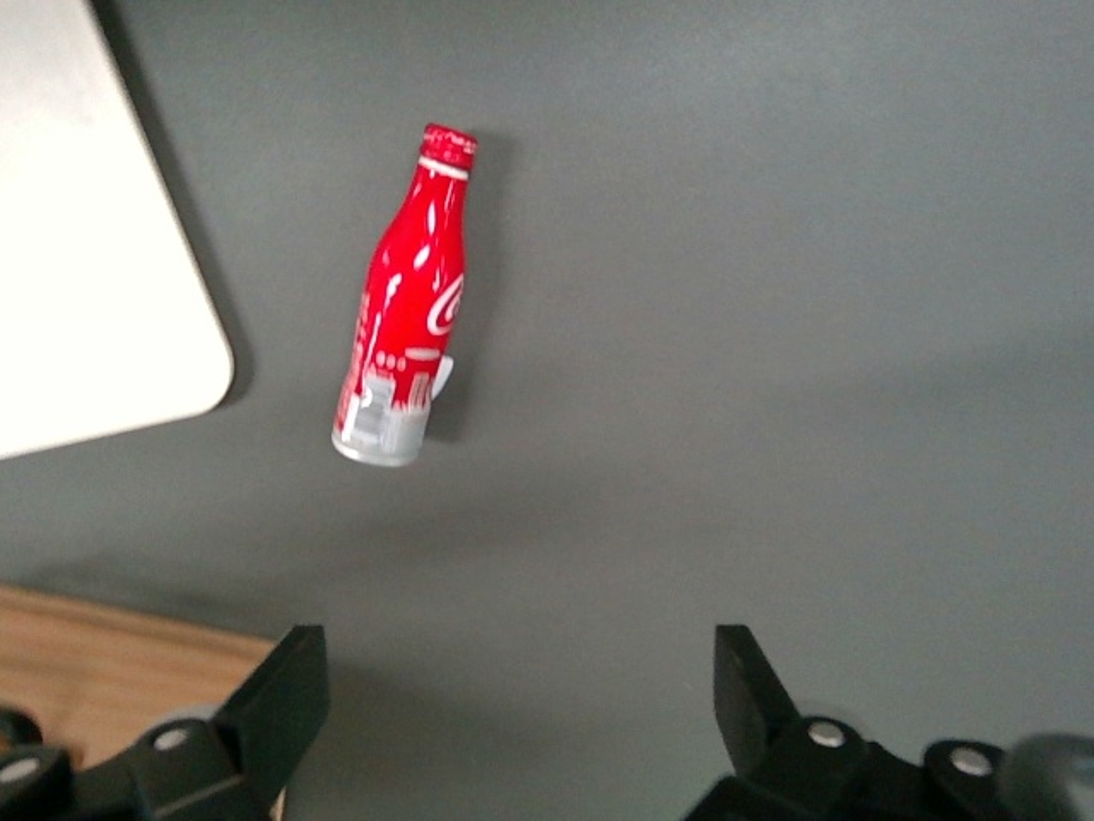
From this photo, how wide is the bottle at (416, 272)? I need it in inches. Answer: approx. 2.0 in
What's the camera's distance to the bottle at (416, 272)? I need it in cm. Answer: approx. 34.1 cm
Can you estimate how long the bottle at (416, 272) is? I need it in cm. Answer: approx. 18.2 cm
